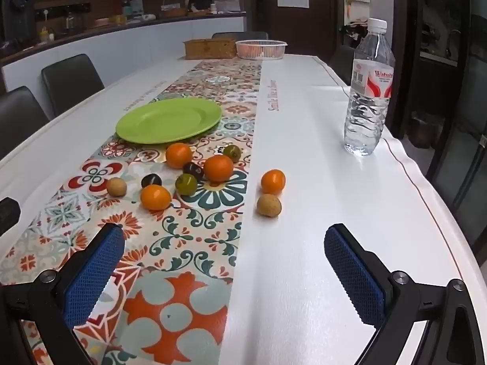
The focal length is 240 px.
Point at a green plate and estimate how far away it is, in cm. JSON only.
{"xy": [164, 121], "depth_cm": 50.5}
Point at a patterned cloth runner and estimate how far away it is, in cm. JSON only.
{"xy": [151, 333], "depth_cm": 15.4}
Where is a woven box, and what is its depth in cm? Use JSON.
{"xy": [206, 48], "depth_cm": 115.0}
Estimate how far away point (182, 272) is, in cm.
21.1
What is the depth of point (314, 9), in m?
2.084
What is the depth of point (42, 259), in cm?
20.7
